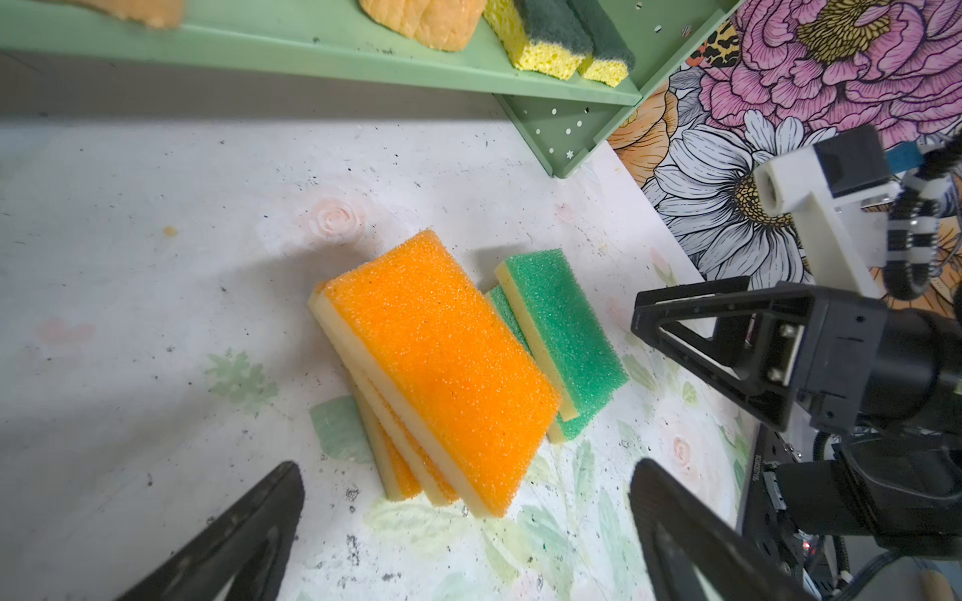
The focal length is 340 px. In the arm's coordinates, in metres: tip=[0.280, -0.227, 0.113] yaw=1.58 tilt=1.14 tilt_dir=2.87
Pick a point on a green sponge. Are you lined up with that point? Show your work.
Green sponge: at (572, 351)
Going straight down, the gripper lands at: (358, 509)
Gap right in the image ≈ 0.126 m
Gap up in the image ≈ 0.091 m
Image right, in the arm's axes = (cos(yaw), sin(yaw)) = (cos(1.58), sin(1.58)) = (-0.009, 1.000)
Image up, in the arm's axes = (-sin(yaw), cos(yaw)) = (-1.000, -0.009)
Move = gap right · image right + gap up · image up = 0.126 · (-0.009, 1.000) + 0.091 · (-1.000, -0.009) = (-0.092, 0.125) m
Target = tip + move = (0.280, -0.227) + (-0.092, 0.125) = (0.188, -0.102) m
Distance to move = √((-0.092)² + 0.125²) = 0.155 m
Lined up (within 0.02 m)? 0.155 ≥ 0.02, so no
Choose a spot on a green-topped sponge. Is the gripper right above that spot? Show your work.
Green-topped sponge: at (609, 63)
Going straight down, the gripper lands at: (358, 509)
Gap right in the image ≈ 0.102 m
Gap up in the image ≈ 0.265 m
Image right, in the arm's axes = (cos(yaw), sin(yaw)) = (cos(1.58), sin(1.58)) = (-0.009, 1.000)
Image up, in the arm's axes = (-sin(yaw), cos(yaw)) = (-1.000, -0.009)
Move = gap right · image right + gap up · image up = 0.102 · (-0.009, 1.000) + 0.265 · (-1.000, -0.009) = (-0.266, 0.100) m
Target = tip + move = (0.280, -0.227) + (-0.266, 0.100) = (0.014, -0.127) m
Distance to move = √((-0.266)² + 0.100²) = 0.284 m
Lined up (within 0.02 m)? 0.284 ≥ 0.02, so no
